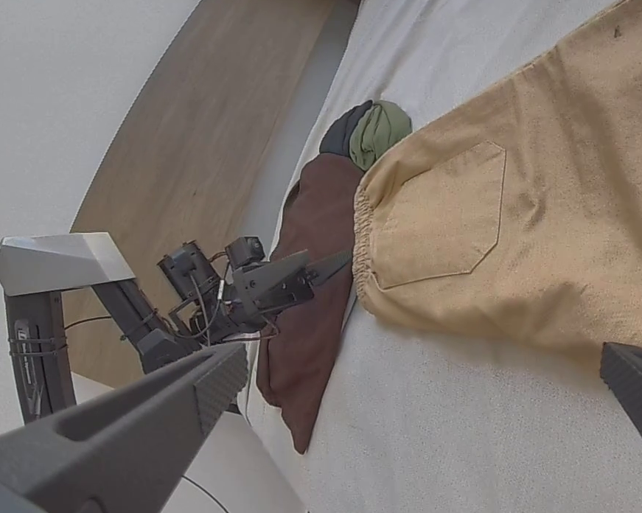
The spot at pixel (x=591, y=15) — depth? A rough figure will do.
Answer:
~214 mm
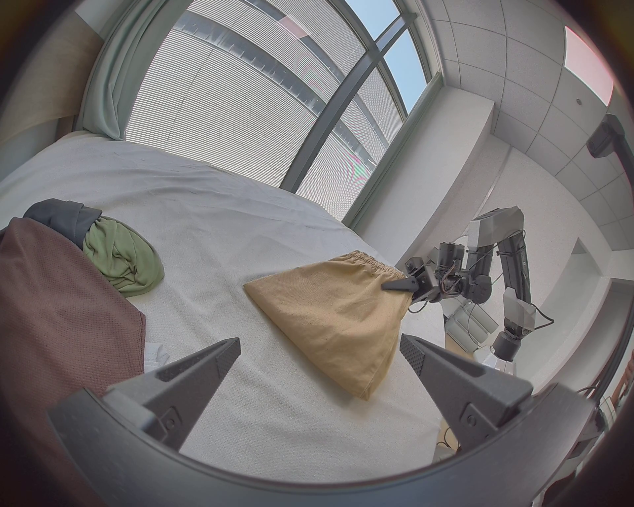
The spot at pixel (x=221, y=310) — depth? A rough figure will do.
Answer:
~219 mm
